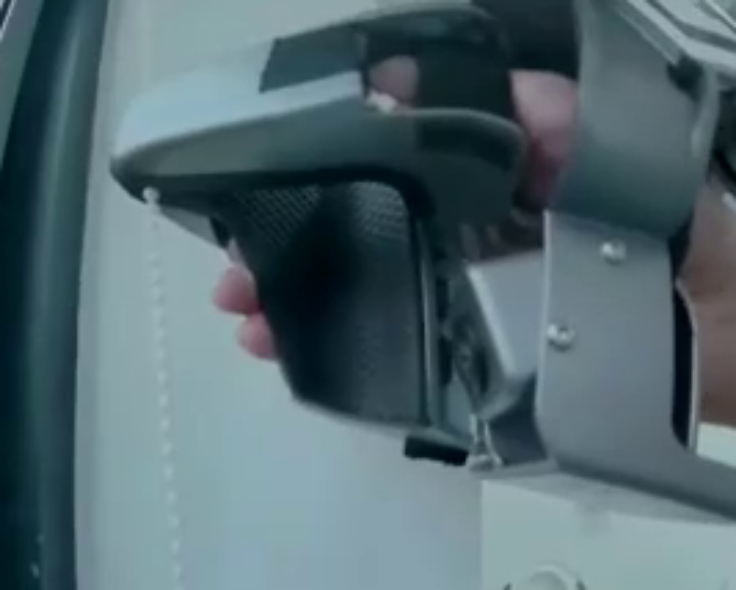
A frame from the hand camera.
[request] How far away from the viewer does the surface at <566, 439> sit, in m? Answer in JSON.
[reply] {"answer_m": 0.094}
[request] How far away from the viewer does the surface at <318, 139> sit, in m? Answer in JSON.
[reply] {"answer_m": 0.125}
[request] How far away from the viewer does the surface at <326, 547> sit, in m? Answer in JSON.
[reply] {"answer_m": 0.188}
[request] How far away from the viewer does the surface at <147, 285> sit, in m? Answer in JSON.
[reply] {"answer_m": 0.238}
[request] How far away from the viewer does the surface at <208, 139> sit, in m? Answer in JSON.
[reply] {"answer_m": 0.121}
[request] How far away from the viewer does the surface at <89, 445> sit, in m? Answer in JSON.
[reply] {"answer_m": 0.192}
